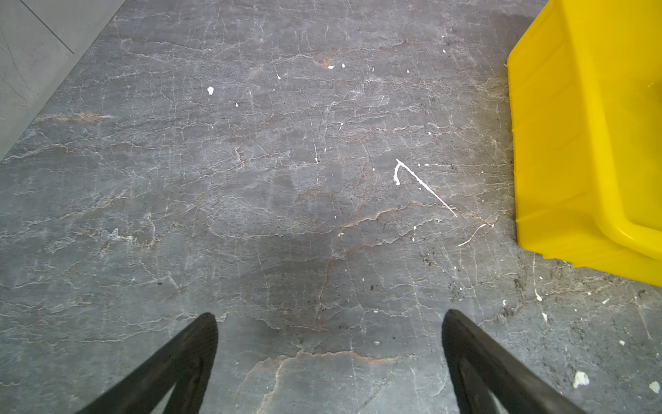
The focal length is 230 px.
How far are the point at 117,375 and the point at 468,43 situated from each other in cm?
43.5

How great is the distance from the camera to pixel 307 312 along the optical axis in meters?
0.17

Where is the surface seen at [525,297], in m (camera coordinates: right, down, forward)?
(0.150, 0.071, 0.178)

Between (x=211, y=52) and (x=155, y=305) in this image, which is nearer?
(x=155, y=305)

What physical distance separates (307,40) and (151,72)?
171mm

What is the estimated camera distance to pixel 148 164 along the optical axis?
0.21 metres

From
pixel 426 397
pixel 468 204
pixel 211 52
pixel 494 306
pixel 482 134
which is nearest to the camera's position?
pixel 426 397

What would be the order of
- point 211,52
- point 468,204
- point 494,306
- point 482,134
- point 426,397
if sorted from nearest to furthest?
point 426,397
point 494,306
point 468,204
point 482,134
point 211,52

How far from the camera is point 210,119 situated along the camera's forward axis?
0.23 meters

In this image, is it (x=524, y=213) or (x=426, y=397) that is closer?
(x=426, y=397)

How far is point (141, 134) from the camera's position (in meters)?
0.22

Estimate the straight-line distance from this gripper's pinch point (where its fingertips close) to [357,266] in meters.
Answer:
0.09

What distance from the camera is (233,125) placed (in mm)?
224

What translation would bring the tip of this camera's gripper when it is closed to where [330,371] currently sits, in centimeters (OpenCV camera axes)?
(0.1, 5.7, 6.1)

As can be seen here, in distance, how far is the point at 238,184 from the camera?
0.20 m

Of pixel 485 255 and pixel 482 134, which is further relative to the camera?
pixel 482 134

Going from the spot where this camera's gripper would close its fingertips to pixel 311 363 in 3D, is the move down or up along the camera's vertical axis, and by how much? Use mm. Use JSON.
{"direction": "down", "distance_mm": 53}

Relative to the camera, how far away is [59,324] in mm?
158

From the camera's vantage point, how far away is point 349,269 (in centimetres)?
18.0

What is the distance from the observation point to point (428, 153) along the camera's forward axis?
0.726 feet

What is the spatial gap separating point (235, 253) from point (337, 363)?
0.343 feet

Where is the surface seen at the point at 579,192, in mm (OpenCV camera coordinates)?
(162, -4, 151)

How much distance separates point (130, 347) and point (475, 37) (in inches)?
17.24

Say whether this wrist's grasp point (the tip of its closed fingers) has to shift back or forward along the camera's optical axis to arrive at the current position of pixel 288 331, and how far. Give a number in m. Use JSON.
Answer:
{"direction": "forward", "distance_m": 0.069}

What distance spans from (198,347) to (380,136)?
202 mm

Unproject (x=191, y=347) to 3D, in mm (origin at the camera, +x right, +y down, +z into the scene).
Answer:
(-48, 48, 80)

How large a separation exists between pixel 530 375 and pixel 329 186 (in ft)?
0.53
